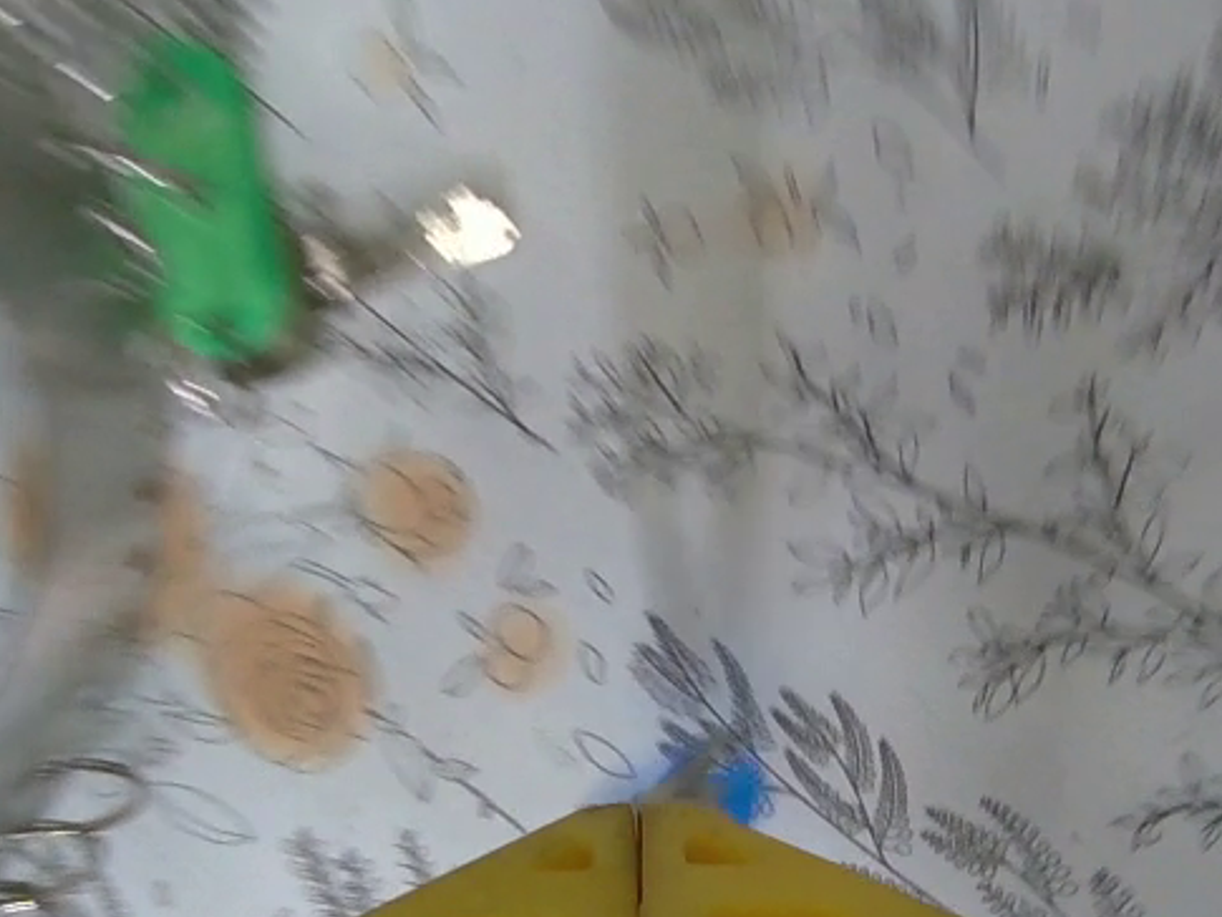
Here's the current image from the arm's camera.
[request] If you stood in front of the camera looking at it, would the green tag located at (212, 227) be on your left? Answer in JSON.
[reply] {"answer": "no"}
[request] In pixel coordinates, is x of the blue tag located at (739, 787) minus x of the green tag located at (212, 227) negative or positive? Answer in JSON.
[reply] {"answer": "positive"}
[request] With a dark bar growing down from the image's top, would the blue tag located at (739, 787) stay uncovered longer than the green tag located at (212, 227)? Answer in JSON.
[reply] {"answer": "yes"}
